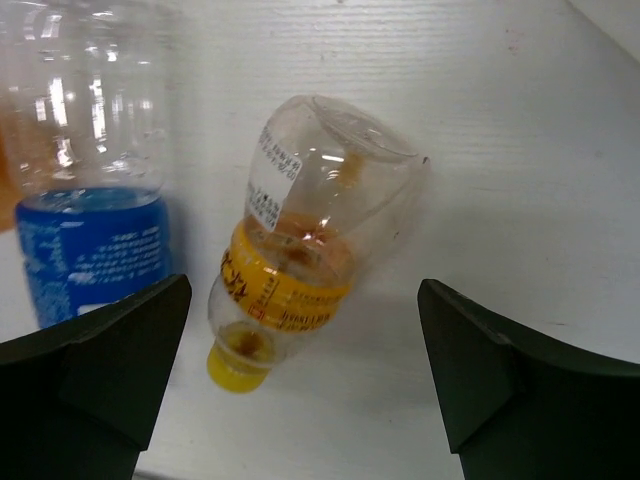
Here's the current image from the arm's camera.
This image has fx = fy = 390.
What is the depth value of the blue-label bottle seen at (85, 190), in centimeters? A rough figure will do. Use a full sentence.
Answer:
The camera sees the blue-label bottle seen at (85, 190) at a depth of 19 cm.
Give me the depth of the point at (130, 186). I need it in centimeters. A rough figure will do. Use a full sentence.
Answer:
The distance from the camera to the point at (130, 186) is 21 cm.
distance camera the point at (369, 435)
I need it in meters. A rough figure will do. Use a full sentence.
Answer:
The point at (369, 435) sits 0.23 m from the camera.
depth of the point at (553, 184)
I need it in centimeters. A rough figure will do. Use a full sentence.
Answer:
The distance from the camera to the point at (553, 184) is 17 cm.
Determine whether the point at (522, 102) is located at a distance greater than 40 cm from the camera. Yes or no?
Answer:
No.
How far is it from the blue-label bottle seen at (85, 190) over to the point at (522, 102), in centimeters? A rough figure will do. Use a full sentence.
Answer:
Taking depth into account, the blue-label bottle seen at (85, 190) and the point at (522, 102) are 20 cm apart.
